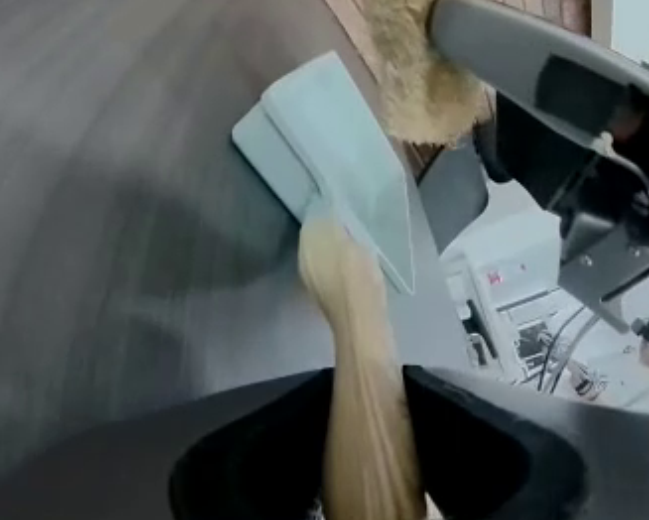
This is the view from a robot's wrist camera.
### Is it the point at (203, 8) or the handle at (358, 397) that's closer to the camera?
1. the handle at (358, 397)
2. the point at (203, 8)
1. the handle at (358, 397)

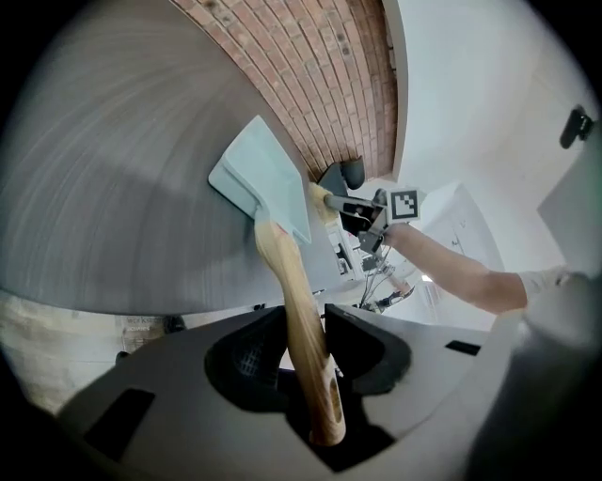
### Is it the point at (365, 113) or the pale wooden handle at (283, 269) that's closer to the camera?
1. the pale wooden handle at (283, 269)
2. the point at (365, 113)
1. the pale wooden handle at (283, 269)

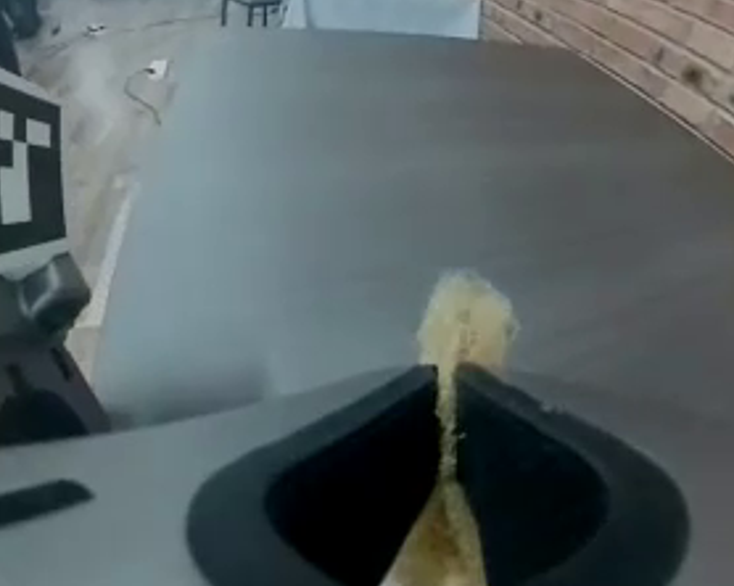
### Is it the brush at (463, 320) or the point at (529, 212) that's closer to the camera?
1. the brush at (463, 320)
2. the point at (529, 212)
1. the brush at (463, 320)

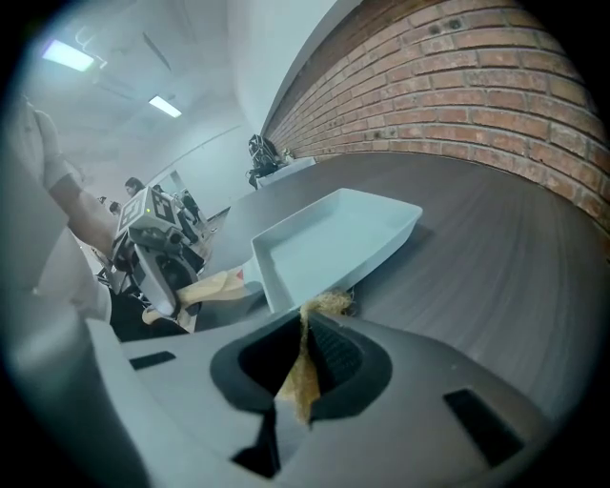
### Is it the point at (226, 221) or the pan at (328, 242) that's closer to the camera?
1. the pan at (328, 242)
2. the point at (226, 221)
1. the pan at (328, 242)

